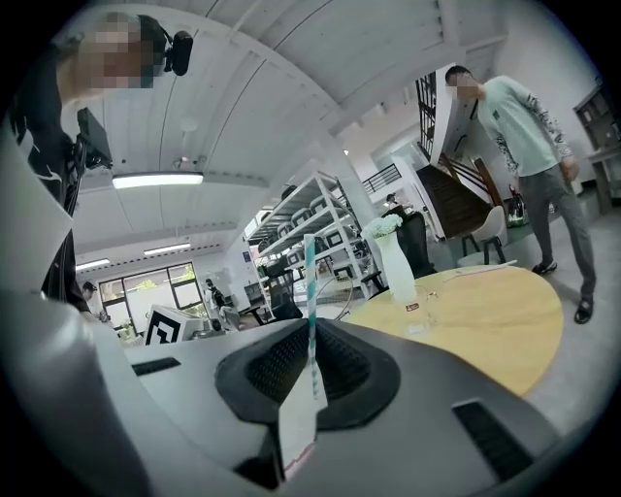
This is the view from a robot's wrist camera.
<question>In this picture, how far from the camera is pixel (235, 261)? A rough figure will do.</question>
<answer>529 cm.</answer>
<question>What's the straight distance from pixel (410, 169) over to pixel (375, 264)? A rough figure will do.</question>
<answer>260 cm.</answer>
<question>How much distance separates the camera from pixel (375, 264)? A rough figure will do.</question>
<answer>178 cm.</answer>
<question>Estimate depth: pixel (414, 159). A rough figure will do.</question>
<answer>550 cm.</answer>
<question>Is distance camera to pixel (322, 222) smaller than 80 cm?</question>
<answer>Nope.</answer>
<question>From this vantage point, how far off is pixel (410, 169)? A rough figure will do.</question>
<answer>272 cm.</answer>
